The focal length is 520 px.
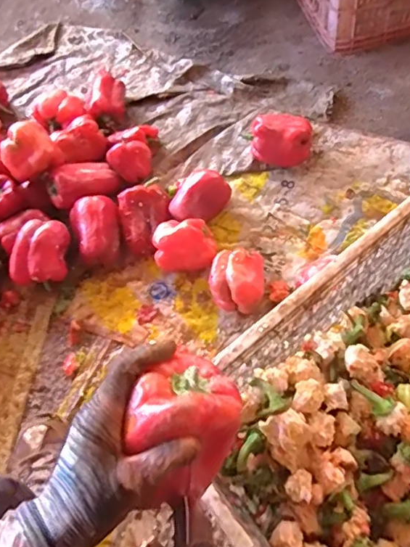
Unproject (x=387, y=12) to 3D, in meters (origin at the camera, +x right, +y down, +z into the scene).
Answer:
(0.412, -0.588, 1.078)

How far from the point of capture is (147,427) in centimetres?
38.7

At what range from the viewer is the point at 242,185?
3.340 ft

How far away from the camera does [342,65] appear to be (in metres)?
1.12

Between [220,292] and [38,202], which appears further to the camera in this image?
[38,202]

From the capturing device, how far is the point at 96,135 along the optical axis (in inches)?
41.32

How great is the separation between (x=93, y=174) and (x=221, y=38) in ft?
1.66

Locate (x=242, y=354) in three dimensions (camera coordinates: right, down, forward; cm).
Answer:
(4.4, 8.9, 59.4)

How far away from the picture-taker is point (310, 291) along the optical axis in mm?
602

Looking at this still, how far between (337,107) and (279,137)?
211mm

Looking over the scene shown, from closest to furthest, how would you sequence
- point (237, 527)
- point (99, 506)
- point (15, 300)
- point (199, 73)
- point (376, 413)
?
point (99, 506)
point (237, 527)
point (376, 413)
point (15, 300)
point (199, 73)

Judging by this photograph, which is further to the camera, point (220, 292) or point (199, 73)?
point (199, 73)

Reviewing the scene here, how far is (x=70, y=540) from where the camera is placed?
380 millimetres

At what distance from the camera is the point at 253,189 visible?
40.03 inches

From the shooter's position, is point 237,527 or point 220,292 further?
point 220,292

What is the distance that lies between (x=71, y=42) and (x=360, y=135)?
2.471ft

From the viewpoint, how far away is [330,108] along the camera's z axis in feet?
3.50

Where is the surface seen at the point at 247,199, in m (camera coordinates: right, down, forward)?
(0.083, -0.147, 1.009)

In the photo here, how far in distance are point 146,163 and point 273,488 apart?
24.66 inches

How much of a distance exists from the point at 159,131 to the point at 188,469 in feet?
2.72

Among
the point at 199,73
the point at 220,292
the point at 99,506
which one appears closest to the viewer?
the point at 99,506

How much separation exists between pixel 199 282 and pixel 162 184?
0.22 meters

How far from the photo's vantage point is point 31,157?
3.191 feet
